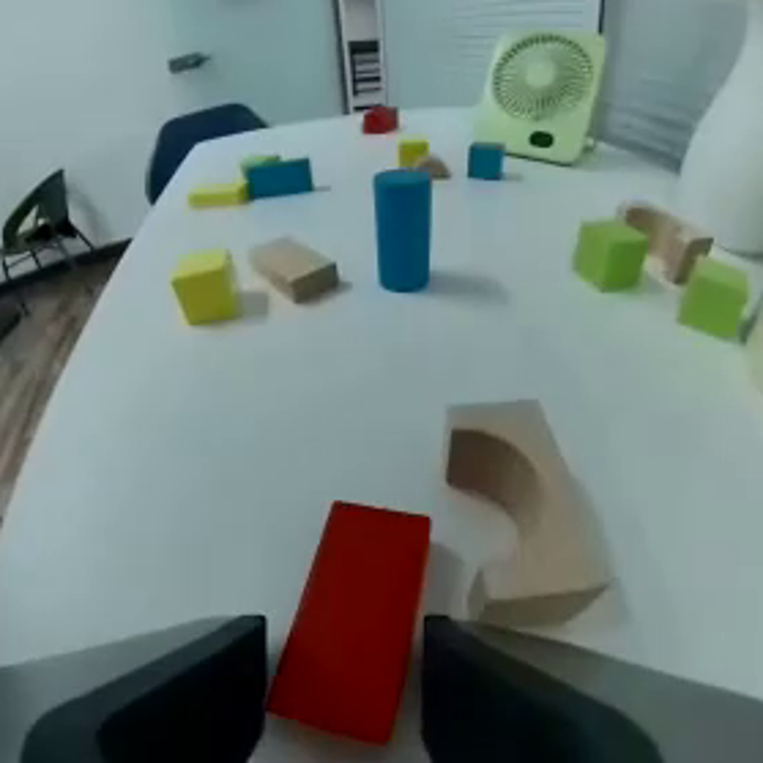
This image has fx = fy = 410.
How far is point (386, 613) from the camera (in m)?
0.098
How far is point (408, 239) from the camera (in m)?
0.202
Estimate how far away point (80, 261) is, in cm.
231.7
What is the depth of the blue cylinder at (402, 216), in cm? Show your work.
Physical size ≈ 6.3 cm
Edges: (402, 170), (402, 291)
Size in the image = 291 - 170 = 121 px
Depth = focal length × physical size / size in the image = 410 × 6.3 / 121 = 21.3 cm
